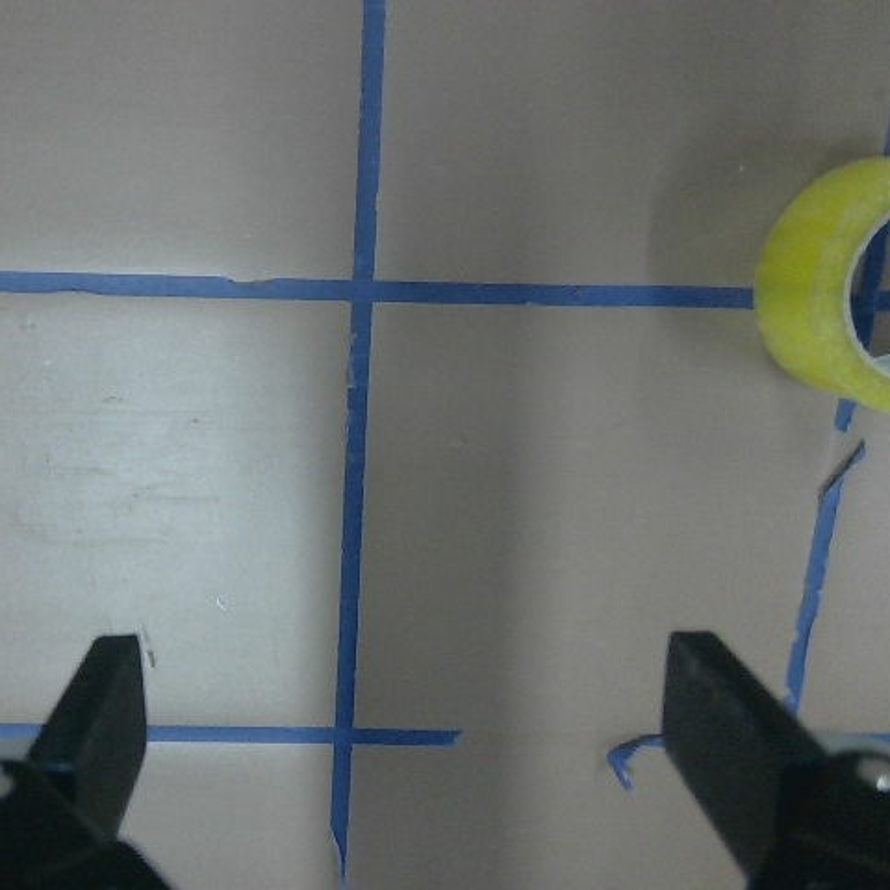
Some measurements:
Operator: How far back from the lens is the tape? Round it.
Robot: 37 cm
Operator: From the wrist cam's point of view, where is the tape relative to the gripper's aim, horizontally and vertically? Round it.
Robot: 19 cm to the right; 8 cm up
